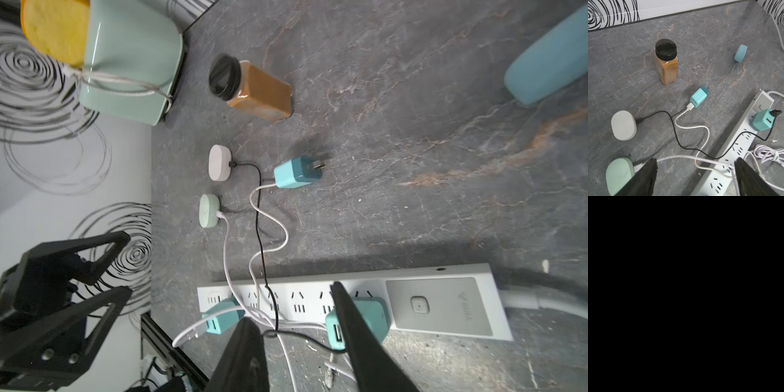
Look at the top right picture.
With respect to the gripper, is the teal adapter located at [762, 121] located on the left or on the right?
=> Confirmed: right.
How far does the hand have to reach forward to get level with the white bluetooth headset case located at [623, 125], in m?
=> 0.118 m.
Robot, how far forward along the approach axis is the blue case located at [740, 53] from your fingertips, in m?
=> Something like 0.323 m.
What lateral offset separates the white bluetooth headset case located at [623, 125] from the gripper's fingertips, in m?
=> 0.148 m to the left, more or less.
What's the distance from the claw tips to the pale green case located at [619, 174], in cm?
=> About 19.0 cm from the pale green case located at [619, 174].
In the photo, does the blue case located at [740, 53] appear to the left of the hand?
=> No.
